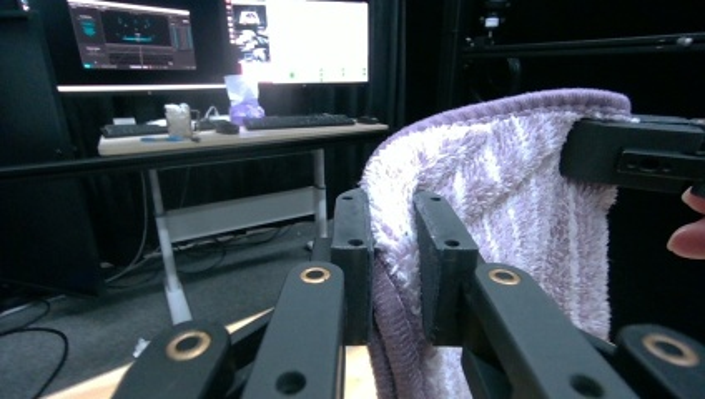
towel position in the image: (x=499, y=206)
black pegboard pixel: Not in view.
